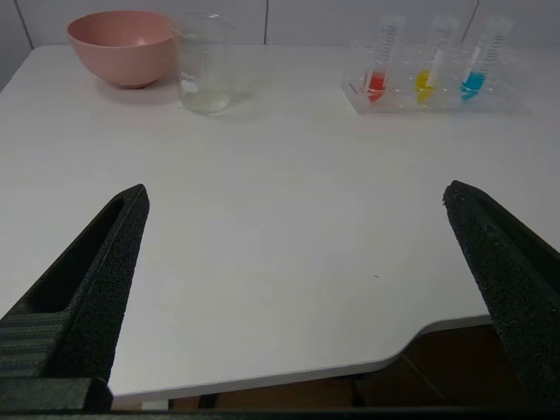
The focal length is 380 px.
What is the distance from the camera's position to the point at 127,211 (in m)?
0.101

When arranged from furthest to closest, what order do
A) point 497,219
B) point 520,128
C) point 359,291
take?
point 520,128 → point 359,291 → point 497,219

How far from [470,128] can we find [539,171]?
4.05 inches

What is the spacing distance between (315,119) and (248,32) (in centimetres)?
27.5

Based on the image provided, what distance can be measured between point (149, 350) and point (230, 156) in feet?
0.775

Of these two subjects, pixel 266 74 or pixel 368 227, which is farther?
pixel 266 74

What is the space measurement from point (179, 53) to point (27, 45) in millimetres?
336

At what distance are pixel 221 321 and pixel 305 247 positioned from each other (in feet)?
0.341

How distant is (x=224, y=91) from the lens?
51.2 cm

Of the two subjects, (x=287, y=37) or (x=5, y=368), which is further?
(x=287, y=37)

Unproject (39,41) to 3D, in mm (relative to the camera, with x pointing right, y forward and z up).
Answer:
(-407, 618, 286)

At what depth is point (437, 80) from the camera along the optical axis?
0.562m

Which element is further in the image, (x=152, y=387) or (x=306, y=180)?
(x=306, y=180)

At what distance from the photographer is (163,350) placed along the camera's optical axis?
0.268 meters

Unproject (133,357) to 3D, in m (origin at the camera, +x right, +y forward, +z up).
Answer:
(-0.103, 0.262, -0.104)

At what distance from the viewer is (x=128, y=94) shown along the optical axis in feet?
1.679

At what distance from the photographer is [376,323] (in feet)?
0.977

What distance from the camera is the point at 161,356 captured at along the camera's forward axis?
0.264 m

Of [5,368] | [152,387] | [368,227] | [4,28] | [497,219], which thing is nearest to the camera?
[5,368]

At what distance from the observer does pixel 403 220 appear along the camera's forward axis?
1.250 ft

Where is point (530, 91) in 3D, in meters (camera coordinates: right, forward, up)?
(0.405, 0.613, 0.192)

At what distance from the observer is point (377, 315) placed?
0.994 feet

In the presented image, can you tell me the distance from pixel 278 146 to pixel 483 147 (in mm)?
266
